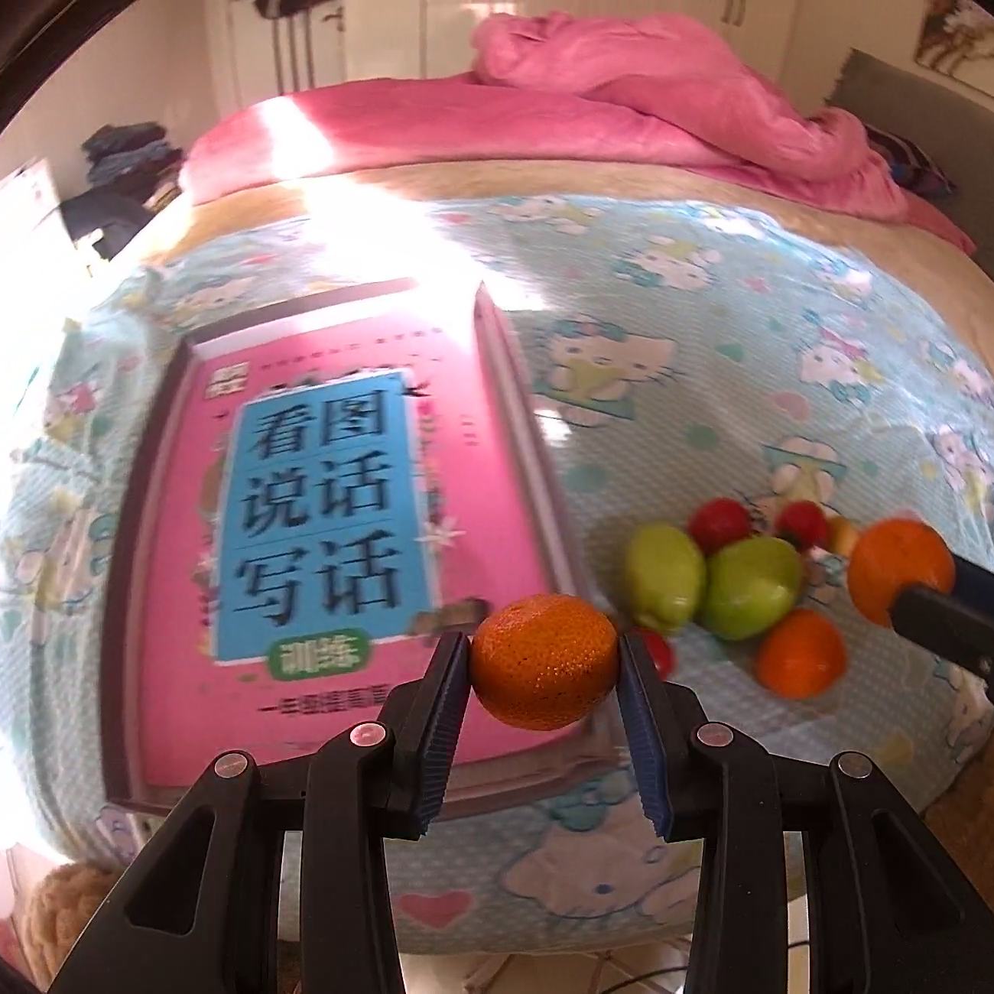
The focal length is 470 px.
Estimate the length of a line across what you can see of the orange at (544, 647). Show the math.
Actual span ≈ 3.5 cm
Endpoints: (544, 594), (544, 731)
Span in pixels = 731 - 594 = 137 px
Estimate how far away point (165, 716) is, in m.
0.154
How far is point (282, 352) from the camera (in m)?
0.271
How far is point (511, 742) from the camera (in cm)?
16.7
